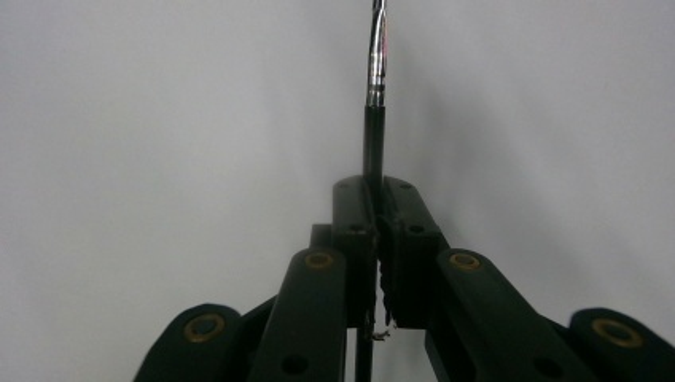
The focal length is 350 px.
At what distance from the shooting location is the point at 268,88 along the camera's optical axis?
6.13 inches

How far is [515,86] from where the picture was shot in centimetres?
15.9

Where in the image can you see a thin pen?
(374, 96)

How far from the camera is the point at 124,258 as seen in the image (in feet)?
0.49

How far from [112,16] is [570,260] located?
0.770 ft

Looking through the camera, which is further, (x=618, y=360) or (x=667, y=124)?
(x=667, y=124)

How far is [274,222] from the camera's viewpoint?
152 mm

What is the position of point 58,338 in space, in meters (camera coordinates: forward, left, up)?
(0.148, 0.120, -0.064)

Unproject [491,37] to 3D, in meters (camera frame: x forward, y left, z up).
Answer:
(0.160, -0.072, 0.071)

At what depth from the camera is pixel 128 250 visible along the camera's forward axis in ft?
0.49

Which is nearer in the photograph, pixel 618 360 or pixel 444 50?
pixel 618 360

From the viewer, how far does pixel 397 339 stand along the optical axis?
0.15 metres

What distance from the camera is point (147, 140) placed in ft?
0.50

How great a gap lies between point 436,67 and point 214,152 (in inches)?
4.25

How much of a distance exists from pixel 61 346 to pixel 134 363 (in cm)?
3.2

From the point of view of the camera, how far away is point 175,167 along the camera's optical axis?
15.3cm

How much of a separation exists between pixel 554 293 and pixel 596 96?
93mm
